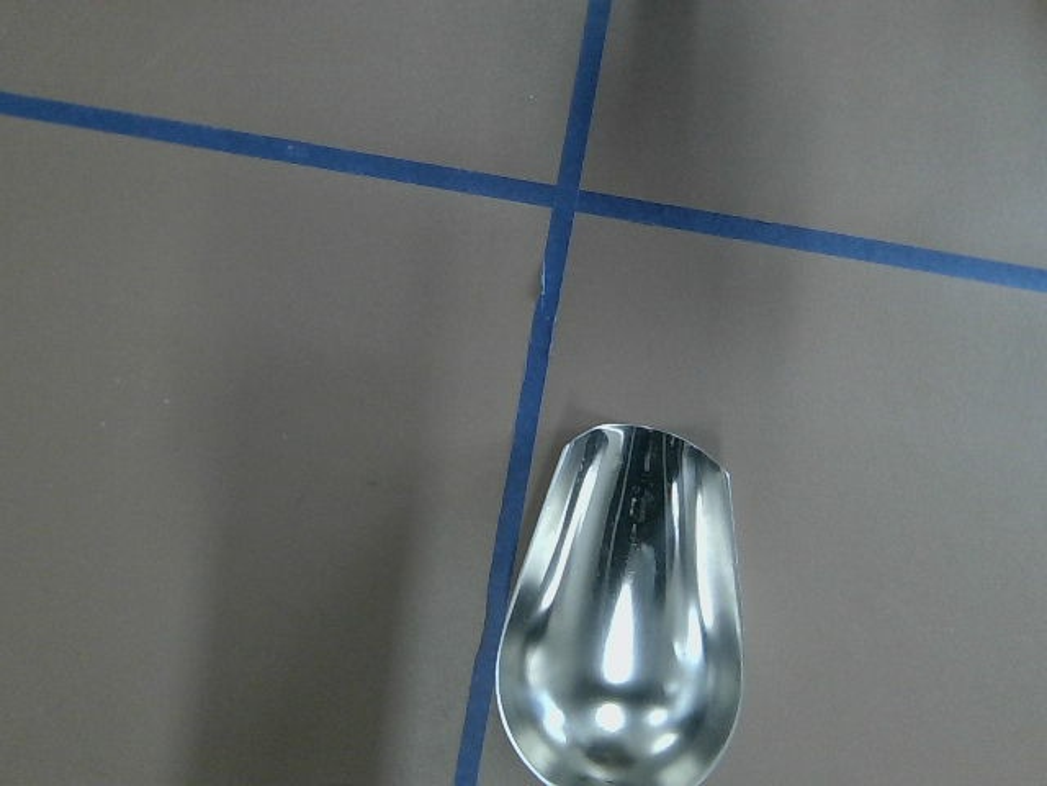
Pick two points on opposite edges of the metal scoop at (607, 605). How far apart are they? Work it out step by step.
True size ~ 9.6 cm
Endpoints: (511, 605), (738, 605)
Size in pixels = 738 - 511 = 227 px
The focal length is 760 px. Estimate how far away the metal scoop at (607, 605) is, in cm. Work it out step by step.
Distance = focal length * true size / size in pixels = 760 * 9.6 / 227 = 32.1 cm
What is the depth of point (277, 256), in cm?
33.6
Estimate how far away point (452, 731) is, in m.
0.338
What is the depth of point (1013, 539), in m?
0.341
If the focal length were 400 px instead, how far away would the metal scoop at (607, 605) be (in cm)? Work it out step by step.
Distance = focal length * true size / size in pixels = 400 * 9.6 / 227 = 16.9 cm
